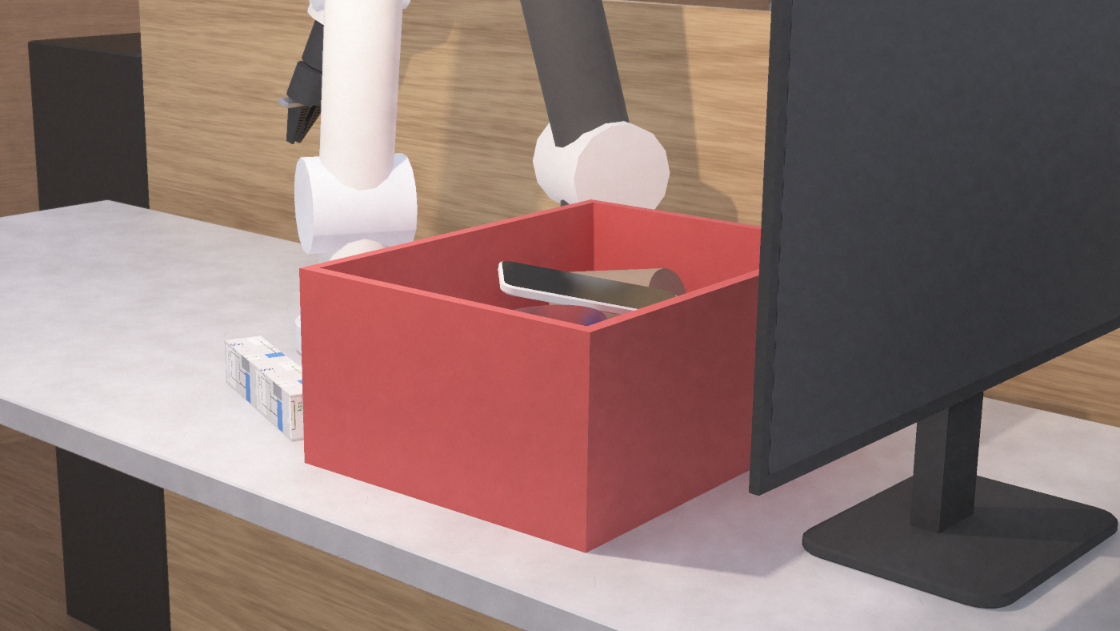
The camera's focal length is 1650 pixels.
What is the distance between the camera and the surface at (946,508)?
124 centimetres
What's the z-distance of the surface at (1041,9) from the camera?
119 centimetres
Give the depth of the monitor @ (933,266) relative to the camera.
114 centimetres
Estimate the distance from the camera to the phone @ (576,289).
140 centimetres
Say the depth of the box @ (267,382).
149 centimetres
